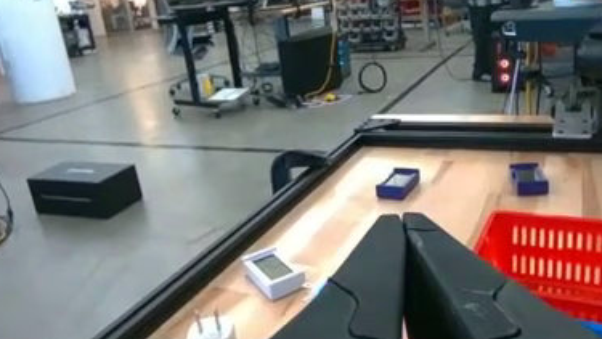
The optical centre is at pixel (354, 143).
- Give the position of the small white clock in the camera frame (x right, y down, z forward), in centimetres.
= -7.0, 11.5, 45.3
